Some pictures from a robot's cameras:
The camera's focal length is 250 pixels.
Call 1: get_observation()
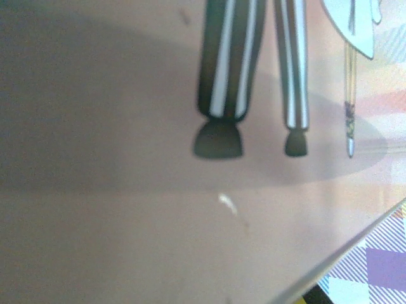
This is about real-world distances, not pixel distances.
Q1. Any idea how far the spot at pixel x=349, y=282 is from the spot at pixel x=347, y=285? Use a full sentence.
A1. Measured in 3D, the distance from the spot at pixel x=349, y=282 to the spot at pixel x=347, y=285 is 0.9 centimetres.

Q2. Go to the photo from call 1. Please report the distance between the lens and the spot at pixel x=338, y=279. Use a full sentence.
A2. Measured from the camera, the spot at pixel x=338, y=279 is 64.0 centimetres away.

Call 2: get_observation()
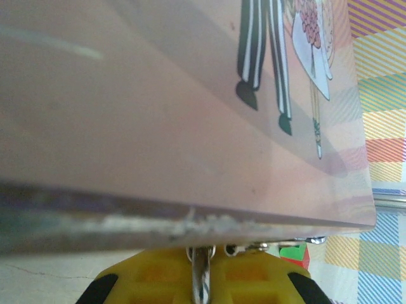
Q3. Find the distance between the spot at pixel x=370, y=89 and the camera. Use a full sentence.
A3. Measured from the camera, the spot at pixel x=370, y=89 is 48.2 centimetres away.

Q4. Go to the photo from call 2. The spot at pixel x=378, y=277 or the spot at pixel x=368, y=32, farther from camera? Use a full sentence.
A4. Depth comparison of the spot at pixel x=378, y=277 and the spot at pixel x=368, y=32: the farther is the spot at pixel x=378, y=277.

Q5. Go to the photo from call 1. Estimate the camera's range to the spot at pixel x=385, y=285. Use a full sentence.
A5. From where the picture was taken, the spot at pixel x=385, y=285 is about 60.1 centimetres away.

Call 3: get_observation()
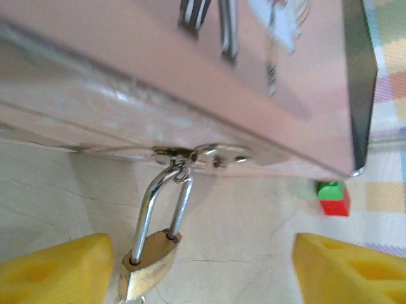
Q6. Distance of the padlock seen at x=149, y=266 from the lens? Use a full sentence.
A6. Measured from the camera, the padlock seen at x=149, y=266 is 10.4 centimetres away.

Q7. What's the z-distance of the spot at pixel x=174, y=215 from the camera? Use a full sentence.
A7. In this image, the depth of the spot at pixel x=174, y=215 is roughly 10.9 centimetres.

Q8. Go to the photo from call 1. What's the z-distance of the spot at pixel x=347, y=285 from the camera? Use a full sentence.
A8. The range from the camera to the spot at pixel x=347, y=285 is 62.8 centimetres.

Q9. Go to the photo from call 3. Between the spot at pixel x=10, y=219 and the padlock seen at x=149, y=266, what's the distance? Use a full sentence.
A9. A string stretched from the spot at pixel x=10, y=219 to the padlock seen at x=149, y=266 would measure 5.6 centimetres.

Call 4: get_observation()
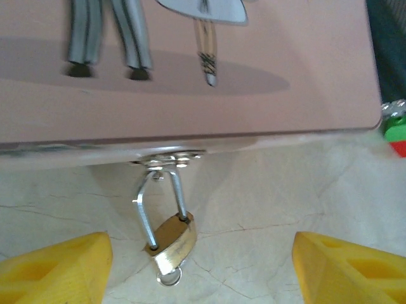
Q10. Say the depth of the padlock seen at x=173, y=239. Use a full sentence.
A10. Judging by eye, the padlock seen at x=173, y=239 is 12.6 centimetres from the camera.

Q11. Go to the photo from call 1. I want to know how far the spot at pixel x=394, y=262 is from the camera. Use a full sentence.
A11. Relative to the camera, the spot at pixel x=394, y=262 sits at a depth of 61.5 centimetres.

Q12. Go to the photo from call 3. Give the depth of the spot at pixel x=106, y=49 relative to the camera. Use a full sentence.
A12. Judging by eye, the spot at pixel x=106, y=49 is 3.7 centimetres from the camera.

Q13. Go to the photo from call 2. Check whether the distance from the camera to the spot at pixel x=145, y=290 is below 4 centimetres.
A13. nope

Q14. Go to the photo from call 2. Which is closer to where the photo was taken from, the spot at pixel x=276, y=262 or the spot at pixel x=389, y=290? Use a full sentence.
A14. Depth-wise, of the spot at pixel x=276, y=262 and the spot at pixel x=389, y=290, the nearer is the spot at pixel x=276, y=262.

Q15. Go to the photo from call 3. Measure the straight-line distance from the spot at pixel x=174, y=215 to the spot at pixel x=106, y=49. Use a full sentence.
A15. Measured in 3D, the distance from the spot at pixel x=174, y=215 to the spot at pixel x=106, y=49 is 8.4 centimetres.

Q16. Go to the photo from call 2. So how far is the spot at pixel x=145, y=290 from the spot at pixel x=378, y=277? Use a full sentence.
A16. The segment joining the spot at pixel x=145, y=290 and the spot at pixel x=378, y=277 has a length of 79.2 centimetres.

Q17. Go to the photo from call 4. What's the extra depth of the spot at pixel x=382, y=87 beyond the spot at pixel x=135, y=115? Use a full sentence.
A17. Depth-wise, the spot at pixel x=382, y=87 exceeds the spot at pixel x=135, y=115 by 16.6 centimetres.

